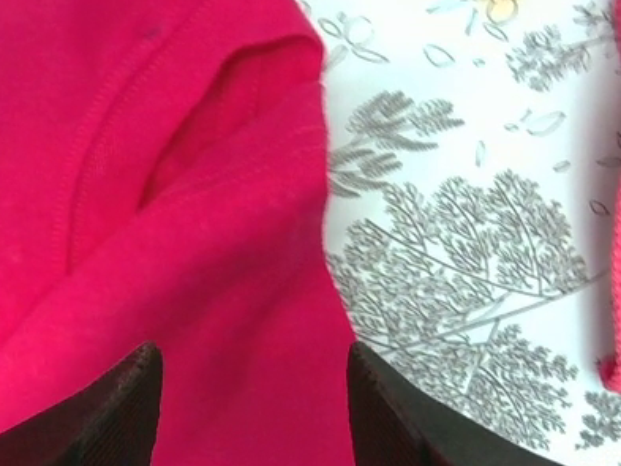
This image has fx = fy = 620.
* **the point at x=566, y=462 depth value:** 21.7cm.
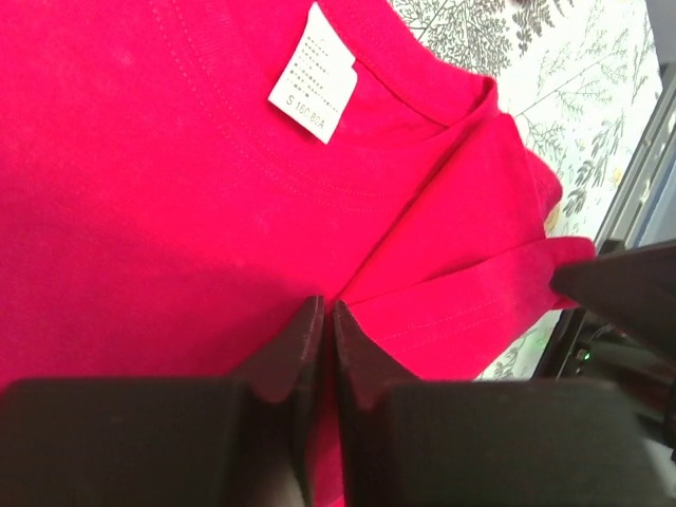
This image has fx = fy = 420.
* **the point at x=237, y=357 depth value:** 13.8cm.
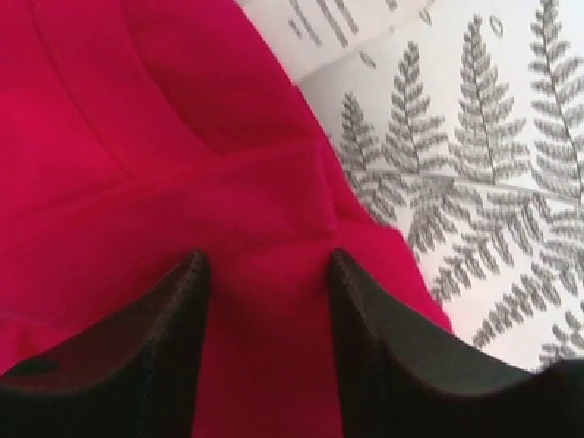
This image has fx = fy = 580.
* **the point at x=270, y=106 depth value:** 14.3cm.
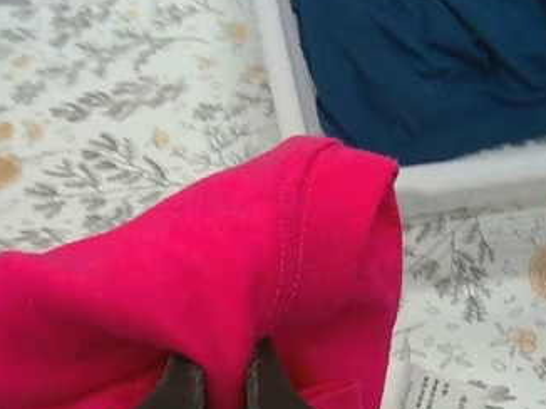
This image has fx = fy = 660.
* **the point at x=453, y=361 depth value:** 38.9cm.
